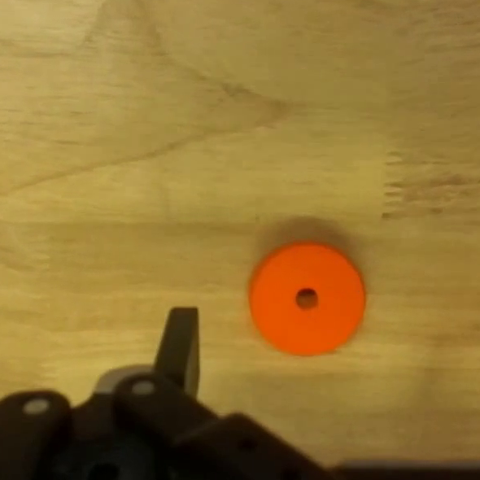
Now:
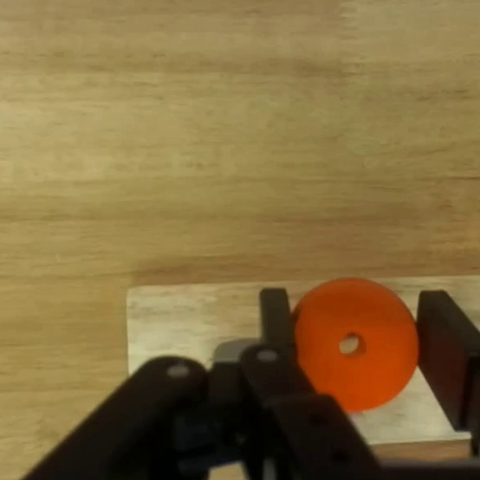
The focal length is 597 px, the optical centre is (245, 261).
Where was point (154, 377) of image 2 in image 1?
on the gripper
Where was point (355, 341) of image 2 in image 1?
moved
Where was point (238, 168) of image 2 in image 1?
out of view
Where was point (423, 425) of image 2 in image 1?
out of view
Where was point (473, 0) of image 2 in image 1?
out of view
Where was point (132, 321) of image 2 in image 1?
out of view
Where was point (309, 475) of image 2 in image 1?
on the gripper
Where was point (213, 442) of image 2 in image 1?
on the gripper
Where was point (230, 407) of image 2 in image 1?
on the gripper
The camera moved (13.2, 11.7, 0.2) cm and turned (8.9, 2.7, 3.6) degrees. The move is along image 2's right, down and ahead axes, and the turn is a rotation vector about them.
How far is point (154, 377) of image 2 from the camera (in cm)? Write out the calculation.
In image 1: it moves with the camera, so can't triangulate
Depth by eye ≈ 11.6 cm
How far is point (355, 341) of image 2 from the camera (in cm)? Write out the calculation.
In image 1: it moved, so can't triangulate
Depth by eye ≈ 16.8 cm
